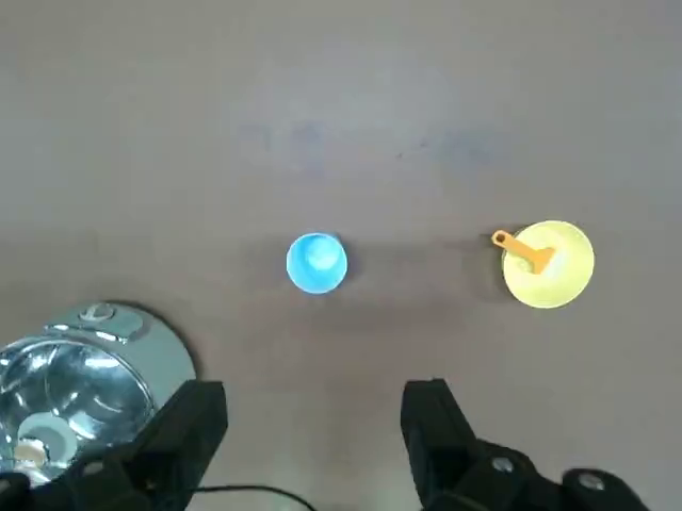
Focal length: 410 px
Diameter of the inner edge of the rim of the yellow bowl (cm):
10.9
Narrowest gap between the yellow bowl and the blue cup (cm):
20.7
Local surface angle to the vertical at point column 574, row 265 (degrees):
26
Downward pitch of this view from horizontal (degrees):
79
